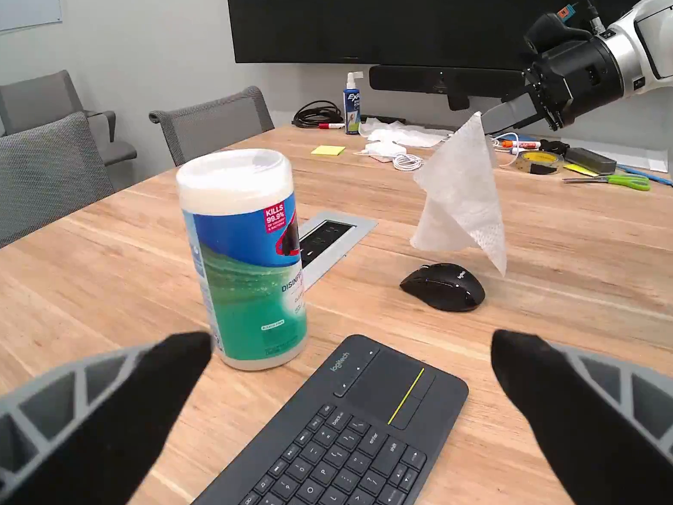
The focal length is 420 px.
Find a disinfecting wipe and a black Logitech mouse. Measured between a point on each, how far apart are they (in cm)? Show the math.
Disinfecting wipe: pixel (237, 201), depth ≈ 34.9 cm
Black Logitech mouse: pixel (447, 287), depth ≈ 51.1 cm
Gap in the image plane ≈ 23.3 cm
Depth gap = 51.1 − 34.9 = 16.2 cm
Distance = √(gap in the image plane² + depth gap²) = √(23.3² + 16.2²) = 28.4 cm
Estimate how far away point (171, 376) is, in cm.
8.8
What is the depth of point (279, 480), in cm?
30.5
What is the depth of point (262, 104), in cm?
144.1
